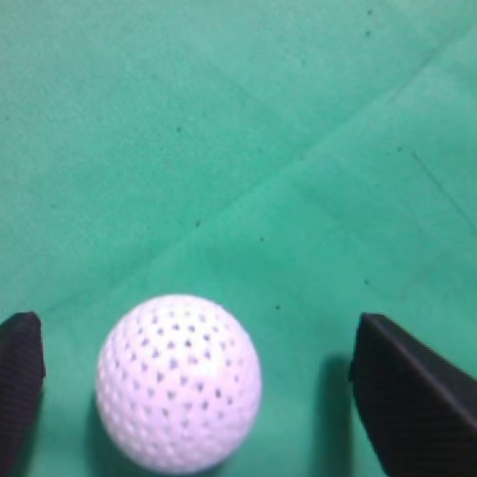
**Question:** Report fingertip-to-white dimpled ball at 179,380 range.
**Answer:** about 0.7 inches

